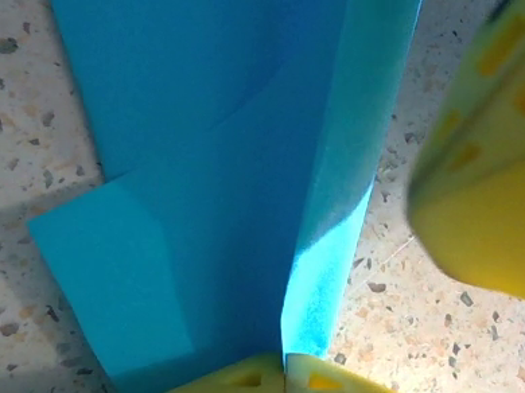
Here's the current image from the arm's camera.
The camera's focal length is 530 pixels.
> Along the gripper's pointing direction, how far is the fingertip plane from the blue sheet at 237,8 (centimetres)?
That'd be 5.0 centimetres.
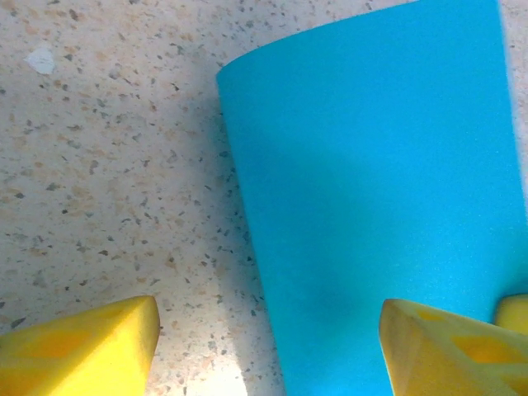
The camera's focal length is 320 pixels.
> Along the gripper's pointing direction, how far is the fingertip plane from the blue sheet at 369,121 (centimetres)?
That'd be 3.3 centimetres.
